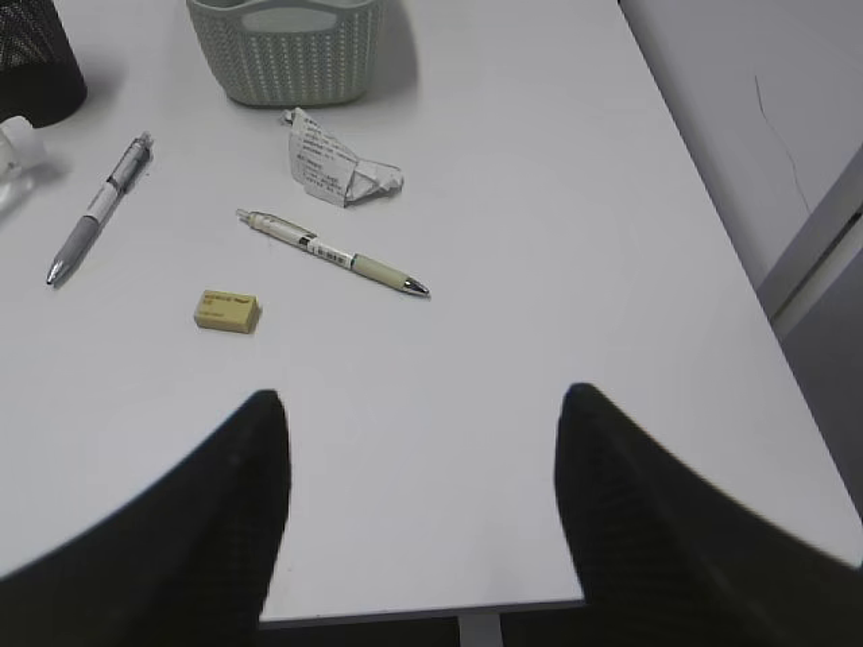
Input: Splitting the photo down the middle, which half would be wrong to throw away if the eraser is needed, right or left?
Output: left
Input: After spinning the image half a turn, is the eraser on the left-hand side?
Output: no
